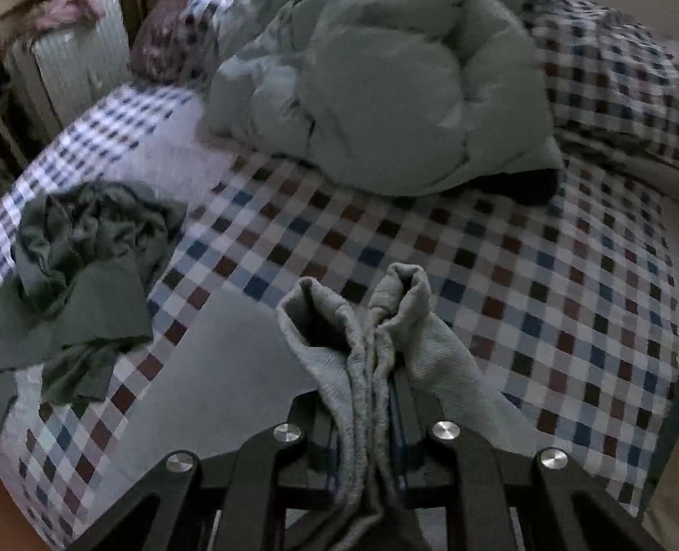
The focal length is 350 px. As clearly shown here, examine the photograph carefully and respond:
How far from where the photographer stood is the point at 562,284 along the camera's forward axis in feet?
1.23

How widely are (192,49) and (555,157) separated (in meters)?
0.76

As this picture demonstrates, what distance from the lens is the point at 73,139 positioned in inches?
22.73

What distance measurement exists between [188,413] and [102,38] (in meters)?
1.24

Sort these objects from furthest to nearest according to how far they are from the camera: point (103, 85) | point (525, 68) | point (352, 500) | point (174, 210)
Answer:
point (103, 85)
point (174, 210)
point (525, 68)
point (352, 500)

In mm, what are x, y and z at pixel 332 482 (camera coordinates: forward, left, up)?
(69, 2, -46)

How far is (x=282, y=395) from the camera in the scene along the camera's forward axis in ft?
0.98

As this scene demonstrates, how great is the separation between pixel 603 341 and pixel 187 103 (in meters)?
0.81

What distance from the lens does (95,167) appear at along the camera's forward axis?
0.53 m

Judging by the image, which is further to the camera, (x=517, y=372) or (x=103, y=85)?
(x=103, y=85)

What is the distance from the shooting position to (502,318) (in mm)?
355

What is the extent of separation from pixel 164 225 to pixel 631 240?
0.68 meters

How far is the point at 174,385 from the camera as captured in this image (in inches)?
12.39

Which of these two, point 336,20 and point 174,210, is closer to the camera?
point 336,20

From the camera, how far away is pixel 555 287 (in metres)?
0.37

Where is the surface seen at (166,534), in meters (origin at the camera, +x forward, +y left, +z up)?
(0.045, 0.032, -0.046)

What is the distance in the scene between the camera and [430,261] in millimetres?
397
